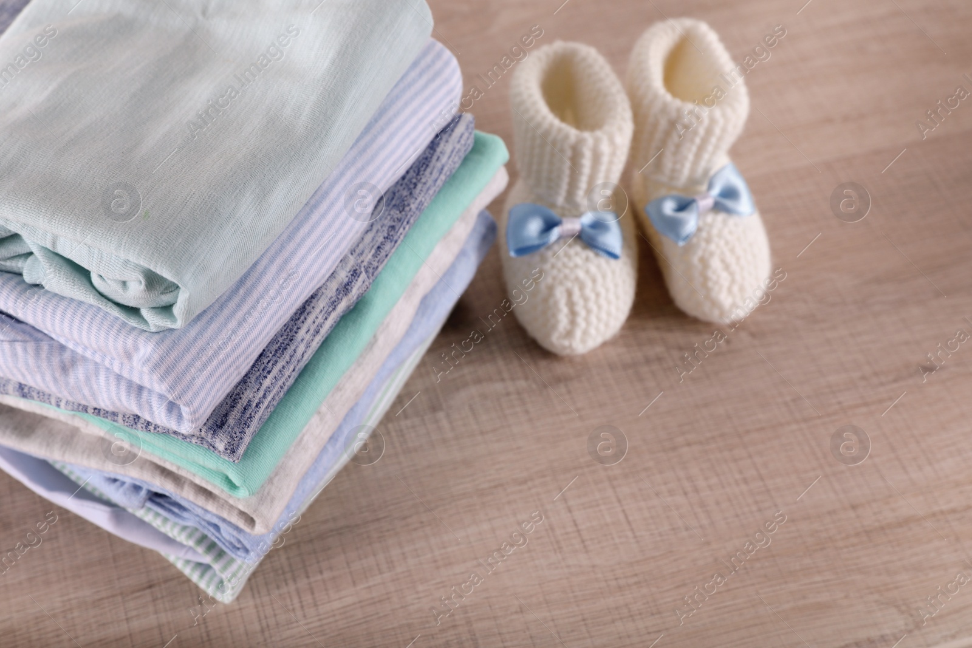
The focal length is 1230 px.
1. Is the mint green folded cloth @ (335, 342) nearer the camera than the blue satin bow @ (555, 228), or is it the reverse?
The mint green folded cloth.
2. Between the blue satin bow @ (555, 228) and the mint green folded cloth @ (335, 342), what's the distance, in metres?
0.089 metres.
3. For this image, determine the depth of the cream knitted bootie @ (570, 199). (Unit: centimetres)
39.4 centimetres.
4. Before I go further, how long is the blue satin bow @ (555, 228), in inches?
1.4 inches.
